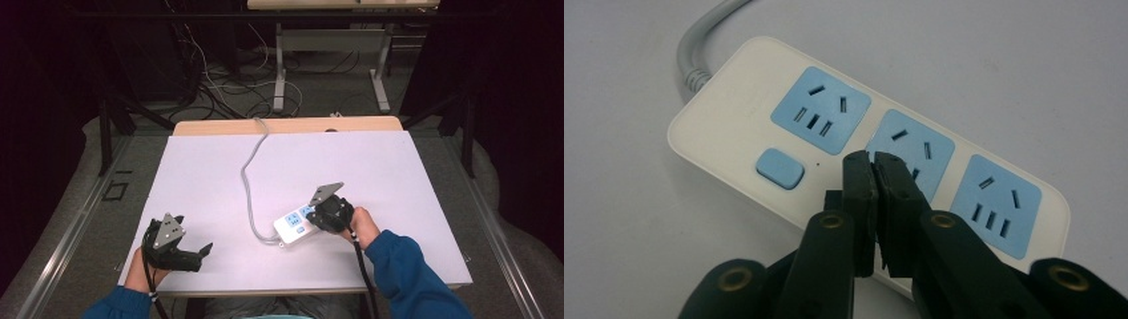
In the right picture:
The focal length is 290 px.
Measure the blank blue switch at (780, 168) for me, longest side. (Unit: millimeters) A rough figure will do. Number only.
18
I need the width of the blank blue switch at (780, 168). (Unit: millimeters) A rough figure will do. Number only.
12
How far back from the lens is the white power strip at (830, 176), in millimeters? A rough figure will do. Number only.
116
